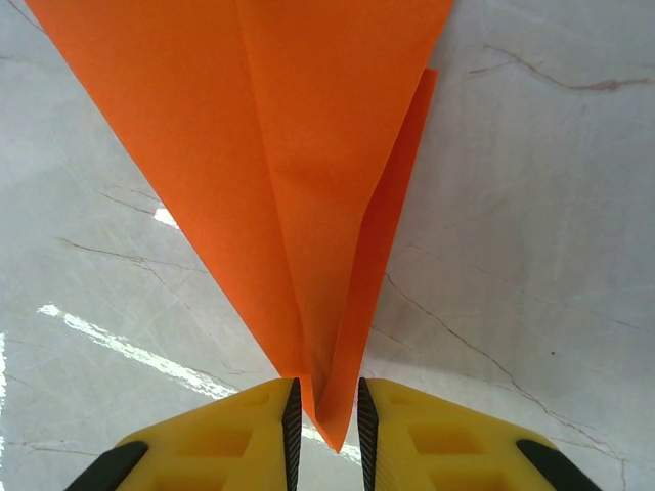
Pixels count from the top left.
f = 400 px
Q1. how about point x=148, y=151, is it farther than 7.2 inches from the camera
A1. No

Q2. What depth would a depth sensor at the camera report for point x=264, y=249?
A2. Roughly 3.8 inches

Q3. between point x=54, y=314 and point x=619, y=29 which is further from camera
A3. Point x=54, y=314

